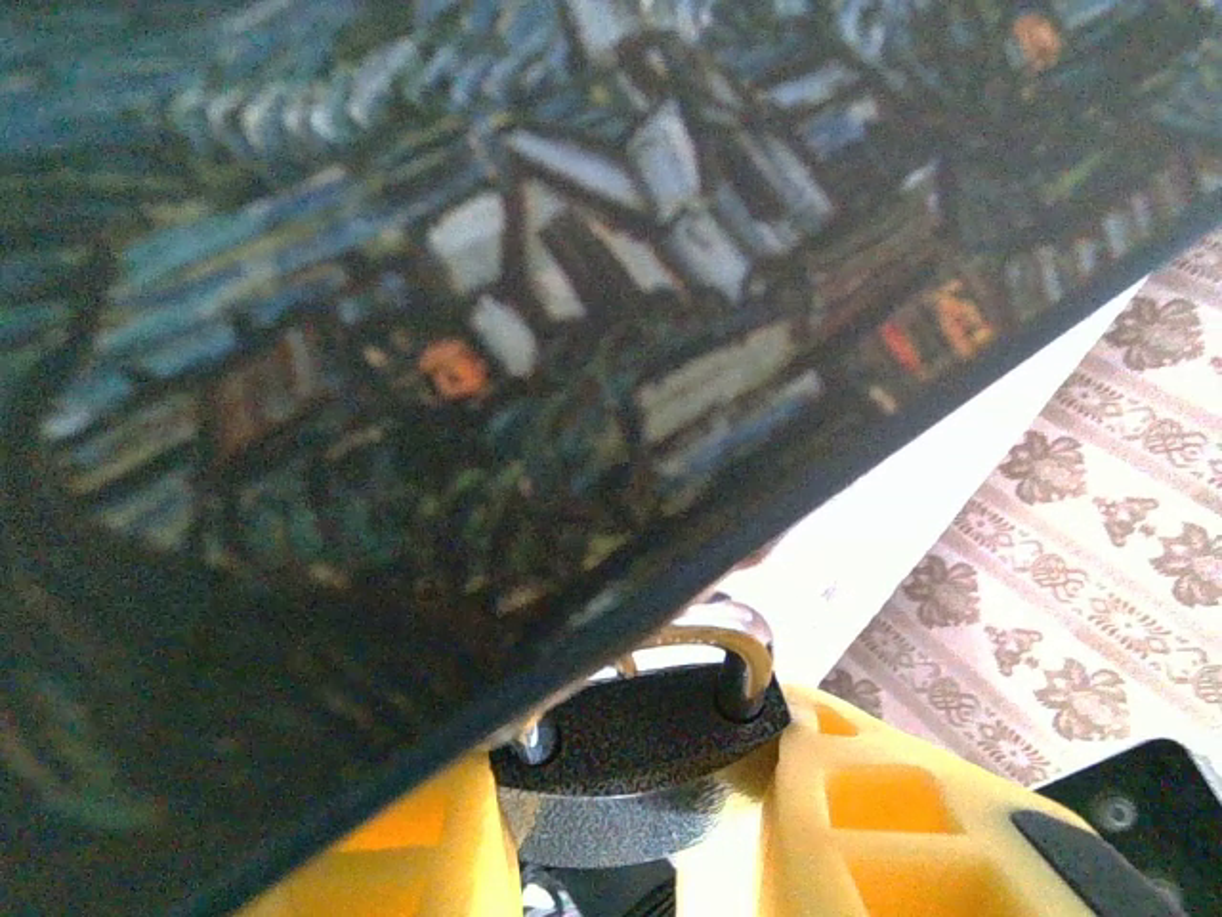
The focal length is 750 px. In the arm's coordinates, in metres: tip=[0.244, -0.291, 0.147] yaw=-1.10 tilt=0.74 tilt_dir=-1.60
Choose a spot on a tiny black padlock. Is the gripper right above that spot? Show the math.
Tiny black padlock: pixel (640, 747)
Spot straight below the gripper: (631, 732)
Offset right in the picture ≈ -0.004 m
Offset up in the picture ≈ 0.011 m (measured in the arm's xy plane; from this camera angle, the point appears below the landing spot)
Picture right, in the arm's axes = (cos(yaw), sin(yaw)) = (cos(-1.10), sin(-1.10)) = (0.454, -0.891)
Picture up, in the arm's axes = (-sin(yaw), cos(yaw)) = (0.891, 0.454)
Move = offset right × picture right + offset up × picture up = -0.004 × (0.454, -0.891) + 0.011 × (0.891, 0.454) = (0.008, 0.009) m
Goal = tip + move = (0.244, -0.291) + (0.008, 0.009) = (0.252, -0.282) m
Length of the move = √(0.008² + 0.009²) = 0.012 m
Lined up (within 0.02 m)? 0.012 < 0.02, so yes
